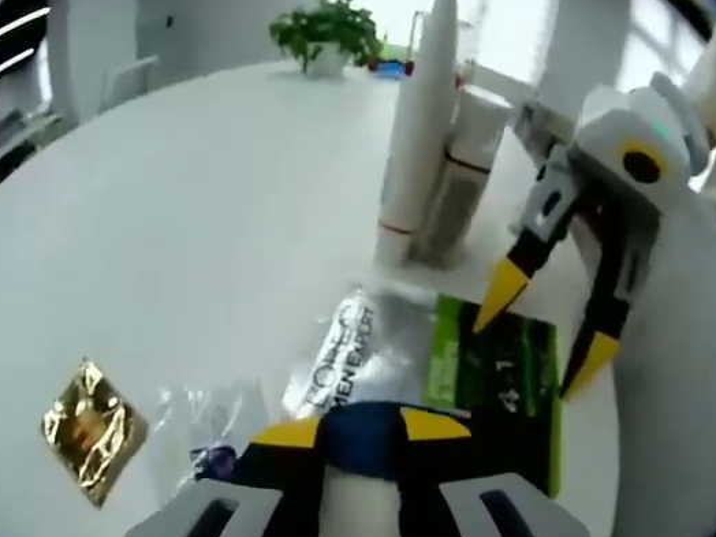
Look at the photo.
Question: Could you estimate how far the white table at (204, 227) is from the camera in inches?
Answer: 8 inches

Question: Could you estimate how far pixel (163, 402) is from the camera in inches?
Answer: 4 inches

Question: Could you estimate how far pixel (261, 350) is from the camera in inches?
Answer: 6 inches

Question: Could you estimate how far pixel (324, 334) is from the camera in inches?
Answer: 6 inches

Question: Could you estimate how far pixel (137, 77) is from the camera in inches?
Answer: 27 inches

Question: Could you estimate how far pixel (395, 37) is from the camera in inches?
Answer: 68 inches

Question: For this image, determine the depth of pixel (339, 38). Give it in inches.
Answer: 27 inches

Question: What's the length of the vector from the white table at (204, 227) to pixel (137, 77) in inches?
Answer: 45 inches

